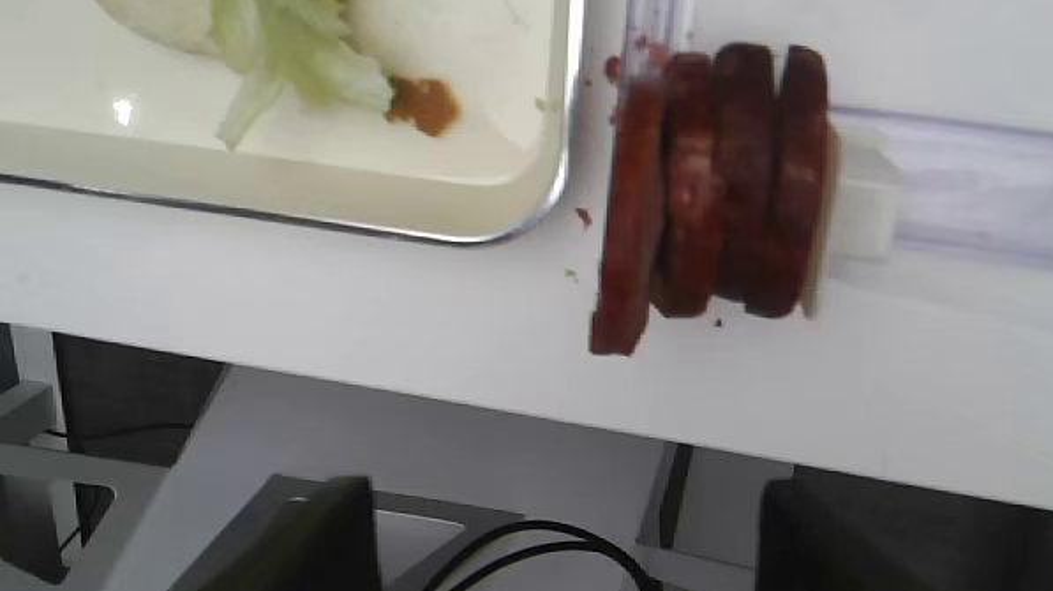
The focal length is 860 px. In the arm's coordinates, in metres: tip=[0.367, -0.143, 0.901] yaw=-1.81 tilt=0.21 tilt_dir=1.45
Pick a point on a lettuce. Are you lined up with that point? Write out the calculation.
Lettuce: at (279, 30)
Spot straight below the gripper: (631, 345)
Gap right in the picture ≈ -0.091 m
Gap up in the picture ≈ 0.056 m
Picture right, in the arm's axes = (cos(yaw), sin(yaw)) = (cos(-1.81), sin(-1.81)) = (-0.237, -0.972)
Picture up, in the arm's axes = (-sin(yaw), cos(yaw)) = (0.972, -0.237)
Move = gap right · picture right + gap up · picture up = -0.091 · (-0.237, -0.972) + 0.056 · (0.972, -0.237) = (0.076, 0.075) m
Goal = tip + move = (0.367, -0.143) + (0.076, 0.075) = (0.443, -0.068) m
Length of the move = √(0.076² + 0.075²) = 0.107 m
Lined up (within 0.02 m)? 0.107 ≥ 0.02, so no
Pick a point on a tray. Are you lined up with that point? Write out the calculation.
Tray: at (468, 0)
Spot straight below the gripper: (631, 345)
Gap right in the picture ≈ -0.054 m
Gap up in the picture ≈ 0.062 m
Picture right, in the arm's axes = (cos(yaw), sin(yaw)) = (cos(-1.81), sin(-1.81)) = (-0.237, -0.972)
Picture up, in the arm's axes = (-sin(yaw), cos(yaw)) = (0.972, -0.237)
Move = gap right · picture right + gap up · picture up = -0.054 · (-0.237, -0.972) + 0.062 · (0.972, -0.237) = (0.073, 0.038) m
Goal = tip + move = (0.367, -0.143) + (0.073, 0.038) = (0.440, -0.105) m
Length of the move = √(0.073² + 0.038²) = 0.082 m
Lined up (within 0.02 m)? 0.082 ≥ 0.02, so no
